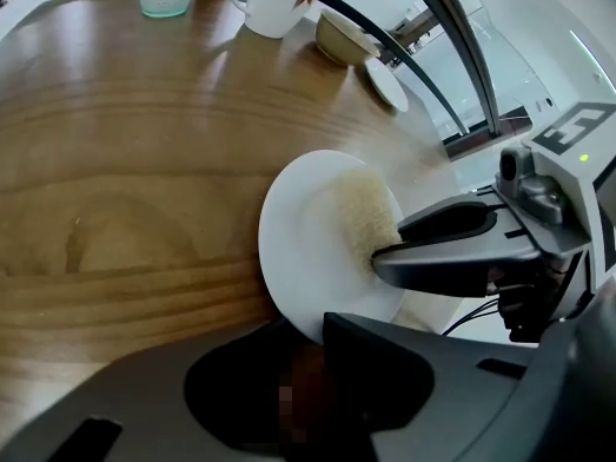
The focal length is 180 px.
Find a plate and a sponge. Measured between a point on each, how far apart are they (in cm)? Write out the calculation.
Plate: pixel (302, 242), depth ≈ 11.8 cm
Sponge: pixel (359, 212), depth ≈ 12.9 cm
Difference in the image plane ≈ 4.8 cm
Depth difference = 12.9 - 11.8 = 1.1 cm
Straight-line distance = sqrt(difference in the image plane^2 + depth difference^2) = sqrt(4.8^2 + 1.1^2) = 4.9 cm
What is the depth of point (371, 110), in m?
0.220
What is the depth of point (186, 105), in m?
0.096
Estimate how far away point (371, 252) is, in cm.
12.9
